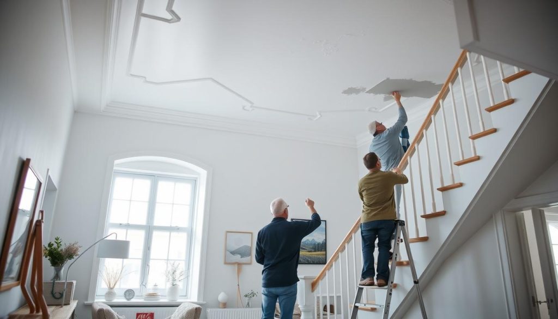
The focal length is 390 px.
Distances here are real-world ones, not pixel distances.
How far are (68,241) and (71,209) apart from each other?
0.44 m

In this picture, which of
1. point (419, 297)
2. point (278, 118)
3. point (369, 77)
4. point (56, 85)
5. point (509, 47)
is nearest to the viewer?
point (509, 47)

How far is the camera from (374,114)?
6.29 metres

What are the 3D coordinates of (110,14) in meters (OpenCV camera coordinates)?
(-1.63, -1.40, 3.74)

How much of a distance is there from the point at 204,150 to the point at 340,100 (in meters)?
2.36

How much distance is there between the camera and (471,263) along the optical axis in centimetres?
393

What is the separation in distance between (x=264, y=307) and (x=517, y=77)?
2779 millimetres

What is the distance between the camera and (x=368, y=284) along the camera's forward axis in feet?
10.9

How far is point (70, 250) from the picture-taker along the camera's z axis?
443 centimetres

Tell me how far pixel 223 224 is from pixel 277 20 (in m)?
3.45

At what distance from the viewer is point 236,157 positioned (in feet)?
21.7

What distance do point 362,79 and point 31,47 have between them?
378 cm

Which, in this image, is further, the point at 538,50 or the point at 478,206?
the point at 478,206

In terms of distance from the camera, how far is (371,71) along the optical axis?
16.1ft

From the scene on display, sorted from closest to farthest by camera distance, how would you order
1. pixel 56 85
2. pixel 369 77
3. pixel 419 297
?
pixel 419 297, pixel 56 85, pixel 369 77

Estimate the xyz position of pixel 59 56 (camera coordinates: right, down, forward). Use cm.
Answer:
(-214, -100, 376)

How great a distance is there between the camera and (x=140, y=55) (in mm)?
4637

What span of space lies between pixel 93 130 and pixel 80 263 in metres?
1.95

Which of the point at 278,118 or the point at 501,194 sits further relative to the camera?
the point at 278,118

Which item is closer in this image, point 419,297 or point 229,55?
point 419,297

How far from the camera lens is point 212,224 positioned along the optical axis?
6.14 m

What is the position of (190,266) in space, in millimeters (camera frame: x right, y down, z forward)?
(-1394, 1691, 6133)

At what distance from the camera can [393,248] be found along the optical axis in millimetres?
3316
